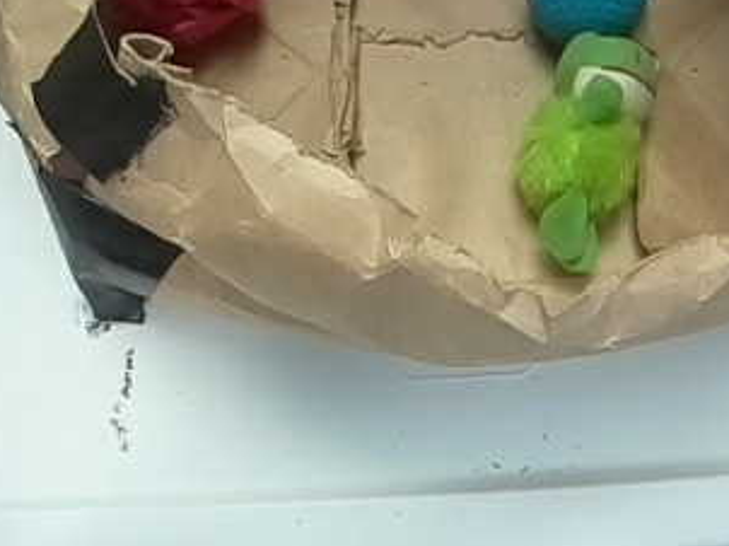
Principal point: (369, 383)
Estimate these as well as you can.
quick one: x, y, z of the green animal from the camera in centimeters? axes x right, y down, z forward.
6.7, -7.6, 24.9
